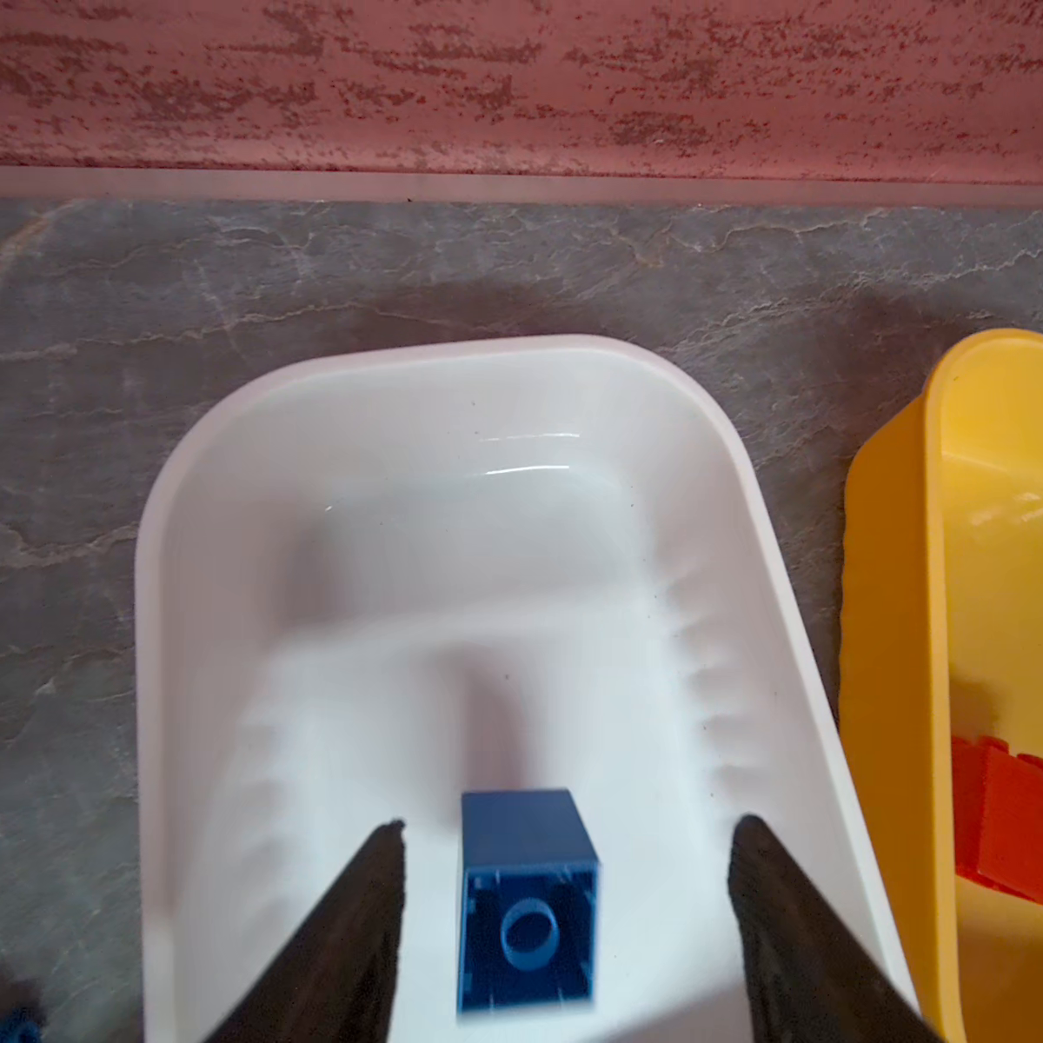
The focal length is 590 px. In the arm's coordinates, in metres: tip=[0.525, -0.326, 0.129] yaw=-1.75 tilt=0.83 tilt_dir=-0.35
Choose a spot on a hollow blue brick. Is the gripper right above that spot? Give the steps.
Hollow blue brick: pixel (532, 860)
Going straight down, the gripper lands at: (505, 801)
Gap right in the picture ≈ 0.000 m
Gap up in the picture ≈ -0.007 m
Picture right, in the arm's axes = (cos(yaw), sin(yaw)) = (cos(-1.75), sin(-1.75)) = (-0.178, -0.984)
Picture up, in the arm's axes = (-sin(yaw), cos(yaw)) = (0.984, -0.178)
Move = gap right × picture right + gap up × picture up = 0.000 × (-0.178, -0.984) + (-0.007) × (0.984, -0.178) = (-0.007, 0.001) m
Goal = tip + move = (0.525, -0.326) + (-0.007, 0.001) = (0.518, -0.325) m
Length of the move = √((-0.007)² + 0.001²) = 0.007 m
Lined up (within 0.02 m)? 0.007 < 0.02, so yes
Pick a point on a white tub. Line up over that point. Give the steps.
White tub: pixel (462, 584)
Going straight down, the gripper lands at: (505, 801)
Gap right in the picture ≈ -0.018 m
Gap up in the picture ≈ 0.067 m
Picture right, in the arm's axes = (cos(yaw), sin(yaw)) = (cos(-1.75), sin(-1.75)) = (-0.178, -0.984)
Picture up, in the arm's axes = (-sin(yaw), cos(yaw)) = (0.984, -0.178)
Move = gap right × picture right + gap up × picture up = -0.018 × (-0.178, -0.984) + 0.067 × (0.984, -0.178) = (0.069, 0.006) m
Goal = tip + move = (0.525, -0.326) + (0.069, 0.006) = (0.594, -0.320) m
Length of the move = √(0.069² + 0.006²) = 0.069 m
Already lined up (within 0.02 m)? 0.069 ≥ 0.02, so no
